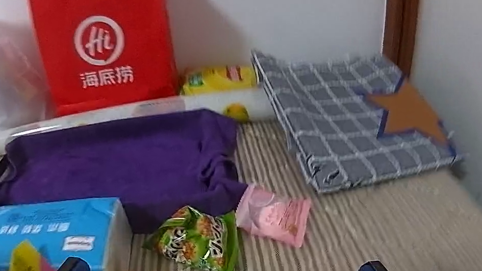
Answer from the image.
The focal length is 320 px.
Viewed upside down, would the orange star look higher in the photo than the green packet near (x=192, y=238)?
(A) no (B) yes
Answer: A
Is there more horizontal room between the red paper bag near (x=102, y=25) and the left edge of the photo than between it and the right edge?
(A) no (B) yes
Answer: A
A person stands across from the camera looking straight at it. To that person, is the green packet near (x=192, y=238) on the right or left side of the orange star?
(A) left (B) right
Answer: B
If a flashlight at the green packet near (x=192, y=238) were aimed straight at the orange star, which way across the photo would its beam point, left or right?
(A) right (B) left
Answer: A
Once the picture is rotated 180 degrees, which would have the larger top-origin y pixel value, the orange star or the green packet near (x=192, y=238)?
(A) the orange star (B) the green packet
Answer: A
